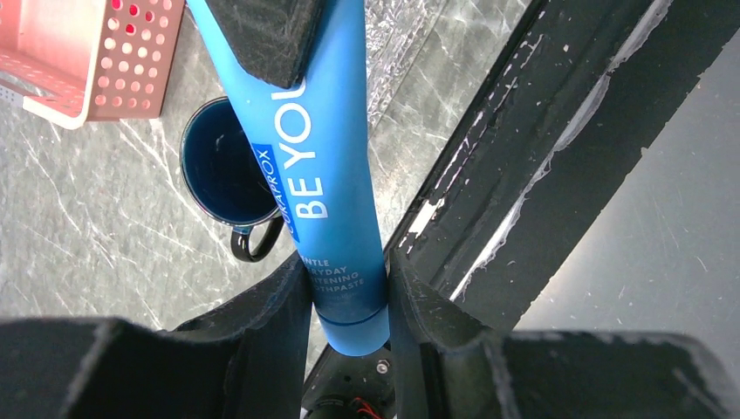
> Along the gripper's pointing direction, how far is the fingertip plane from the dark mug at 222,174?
5.1 in
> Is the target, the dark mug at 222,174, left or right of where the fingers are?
left
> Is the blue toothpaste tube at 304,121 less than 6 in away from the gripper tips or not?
yes
